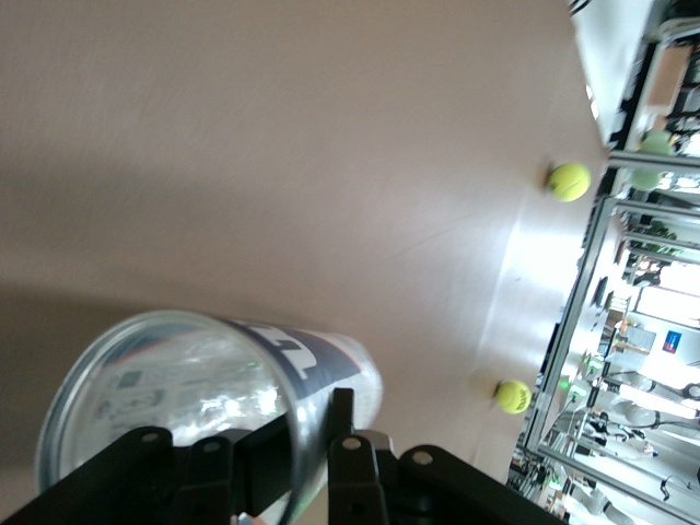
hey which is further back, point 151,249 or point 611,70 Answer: Point 611,70.
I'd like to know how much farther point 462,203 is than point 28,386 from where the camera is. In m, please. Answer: 0.319 m.
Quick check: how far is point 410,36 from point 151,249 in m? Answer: 0.252 m.
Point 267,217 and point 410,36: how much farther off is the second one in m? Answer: 0.069 m.
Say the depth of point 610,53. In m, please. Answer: 0.964 m.
